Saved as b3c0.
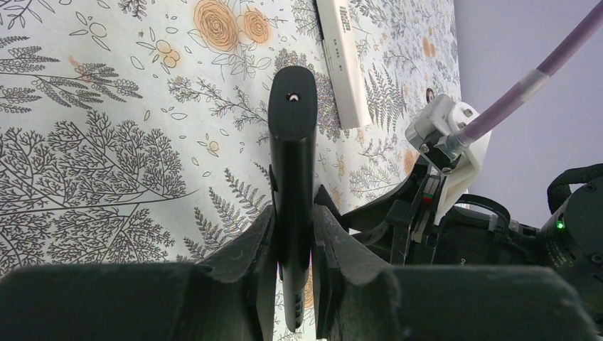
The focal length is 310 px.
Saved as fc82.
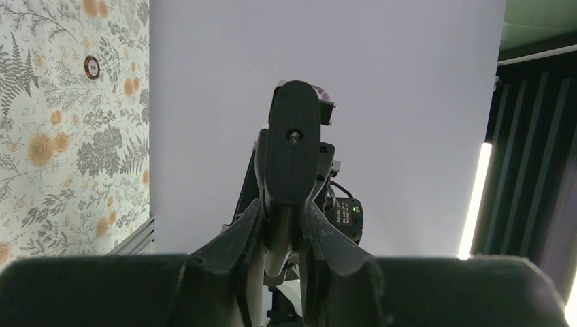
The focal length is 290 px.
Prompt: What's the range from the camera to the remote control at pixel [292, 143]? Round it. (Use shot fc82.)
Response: Estimated at 9 cm.

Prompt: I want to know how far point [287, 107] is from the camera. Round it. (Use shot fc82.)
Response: About 9 cm from the camera.

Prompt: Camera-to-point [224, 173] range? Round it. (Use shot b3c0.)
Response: Roughly 23 cm from the viewpoint.

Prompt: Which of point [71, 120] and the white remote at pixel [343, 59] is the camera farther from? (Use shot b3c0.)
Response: The white remote at pixel [343, 59] is deeper.

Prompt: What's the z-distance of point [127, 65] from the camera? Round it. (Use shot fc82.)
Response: The camera is 63 cm from point [127, 65].

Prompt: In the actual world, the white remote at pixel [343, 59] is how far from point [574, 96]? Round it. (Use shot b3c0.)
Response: My estimate is 65 cm.

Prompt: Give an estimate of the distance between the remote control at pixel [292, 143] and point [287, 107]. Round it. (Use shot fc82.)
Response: My estimate is 1 cm.

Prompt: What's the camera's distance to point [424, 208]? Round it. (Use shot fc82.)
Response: Looks like 87 cm.

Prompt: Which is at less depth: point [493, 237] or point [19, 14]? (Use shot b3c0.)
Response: Point [19, 14], by the look of it.

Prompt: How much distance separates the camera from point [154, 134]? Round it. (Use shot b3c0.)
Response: The depth is 19 cm.

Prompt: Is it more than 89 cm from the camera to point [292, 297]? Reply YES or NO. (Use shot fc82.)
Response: NO.

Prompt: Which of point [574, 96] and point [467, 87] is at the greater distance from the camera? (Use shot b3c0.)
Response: Point [467, 87], I'd say.

